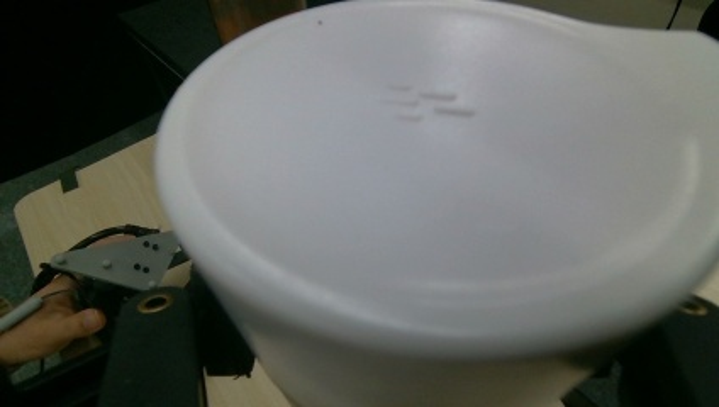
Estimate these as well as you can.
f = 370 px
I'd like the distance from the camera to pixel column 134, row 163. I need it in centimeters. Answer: 54.5 centimeters
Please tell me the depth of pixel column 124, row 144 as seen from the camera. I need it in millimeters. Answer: 1311 millimeters
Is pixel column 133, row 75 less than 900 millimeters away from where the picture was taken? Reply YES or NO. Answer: NO
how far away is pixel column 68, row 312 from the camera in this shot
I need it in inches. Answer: 12.3 inches
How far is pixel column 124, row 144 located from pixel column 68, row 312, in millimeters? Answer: 1198 millimeters
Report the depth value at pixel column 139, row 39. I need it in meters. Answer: 0.359 meters
